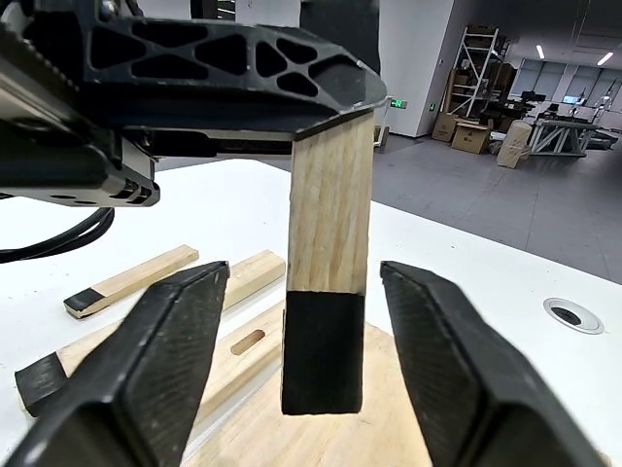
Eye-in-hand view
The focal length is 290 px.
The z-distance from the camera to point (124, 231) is 40 cm.
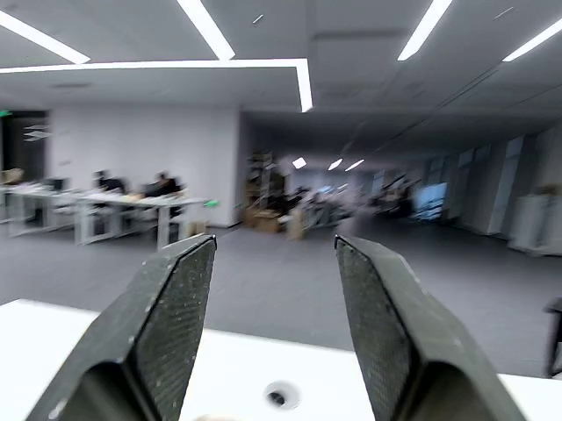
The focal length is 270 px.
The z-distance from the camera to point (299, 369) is 46 cm.
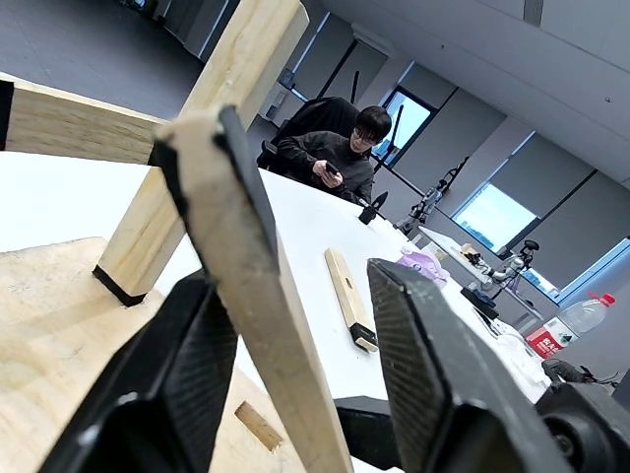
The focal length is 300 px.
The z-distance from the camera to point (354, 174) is 171 cm.
